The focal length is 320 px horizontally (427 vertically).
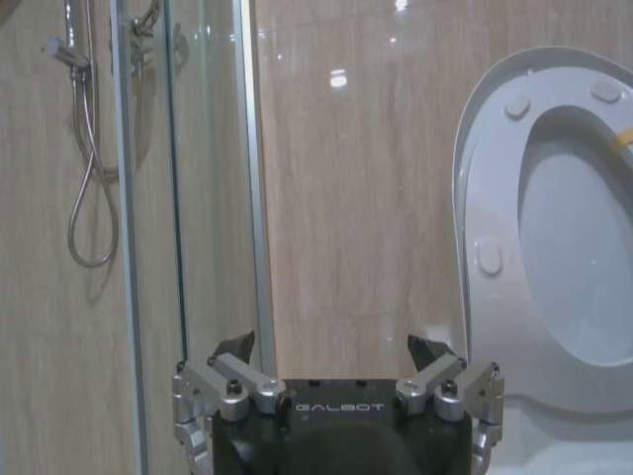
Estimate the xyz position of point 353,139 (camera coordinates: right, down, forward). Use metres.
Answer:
(0.095, -0.210, 0.876)

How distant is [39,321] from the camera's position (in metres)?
0.95

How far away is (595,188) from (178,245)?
2.286 feet

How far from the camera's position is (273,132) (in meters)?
0.90

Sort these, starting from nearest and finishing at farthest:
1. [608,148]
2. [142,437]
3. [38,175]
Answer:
[142,437], [608,148], [38,175]

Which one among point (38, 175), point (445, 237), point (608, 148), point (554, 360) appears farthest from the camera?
point (38, 175)

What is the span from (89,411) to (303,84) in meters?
0.92

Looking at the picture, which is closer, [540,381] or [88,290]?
[540,381]

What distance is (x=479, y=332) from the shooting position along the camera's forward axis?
1.581ft

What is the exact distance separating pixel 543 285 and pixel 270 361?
616mm

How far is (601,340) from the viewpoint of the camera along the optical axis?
51.2 centimetres

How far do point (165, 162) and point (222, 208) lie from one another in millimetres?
205

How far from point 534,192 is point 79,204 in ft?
3.54

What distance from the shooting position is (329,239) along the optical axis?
2.865ft

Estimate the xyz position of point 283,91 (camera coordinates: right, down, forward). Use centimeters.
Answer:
(-9.8, -31.4, 89.8)

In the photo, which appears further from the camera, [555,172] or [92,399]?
[92,399]

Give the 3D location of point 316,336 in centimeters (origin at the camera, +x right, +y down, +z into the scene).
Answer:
(-0.4, 19.0, 86.3)

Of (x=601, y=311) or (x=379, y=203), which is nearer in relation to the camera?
(x=601, y=311)

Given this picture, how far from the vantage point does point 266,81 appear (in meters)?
0.90

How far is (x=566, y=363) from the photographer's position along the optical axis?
1.513ft

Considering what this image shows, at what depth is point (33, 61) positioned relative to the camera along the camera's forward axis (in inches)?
38.93

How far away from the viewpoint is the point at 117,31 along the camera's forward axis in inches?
17.26

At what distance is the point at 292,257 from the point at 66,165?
0.71 m
